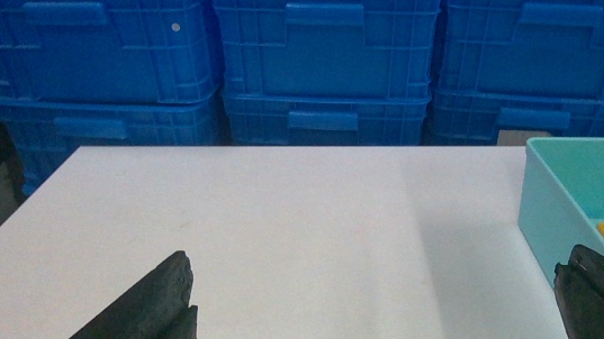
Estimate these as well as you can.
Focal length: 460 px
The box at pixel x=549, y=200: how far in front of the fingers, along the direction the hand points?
0.256 meters.
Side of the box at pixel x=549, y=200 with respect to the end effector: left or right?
Right.
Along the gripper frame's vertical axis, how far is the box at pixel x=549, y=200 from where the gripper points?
0.174 meters down.
